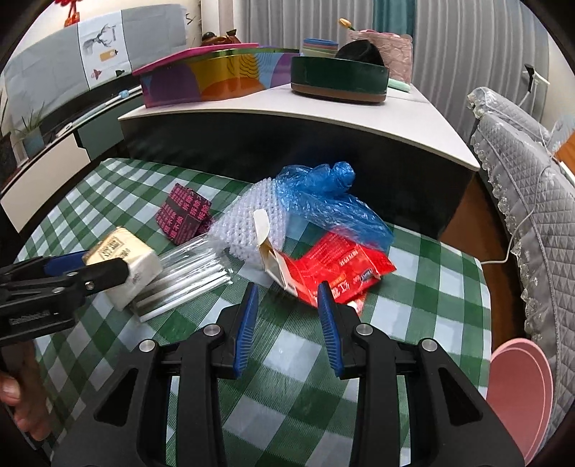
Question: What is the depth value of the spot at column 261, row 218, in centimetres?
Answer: 13.6cm

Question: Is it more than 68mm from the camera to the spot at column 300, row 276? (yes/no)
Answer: yes

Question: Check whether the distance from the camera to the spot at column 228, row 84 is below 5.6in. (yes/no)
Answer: no

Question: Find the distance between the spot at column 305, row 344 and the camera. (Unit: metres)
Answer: 0.144m

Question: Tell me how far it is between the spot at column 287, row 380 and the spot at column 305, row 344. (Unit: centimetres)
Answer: 3.0cm

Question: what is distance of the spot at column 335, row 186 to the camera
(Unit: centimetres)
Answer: 17.6cm

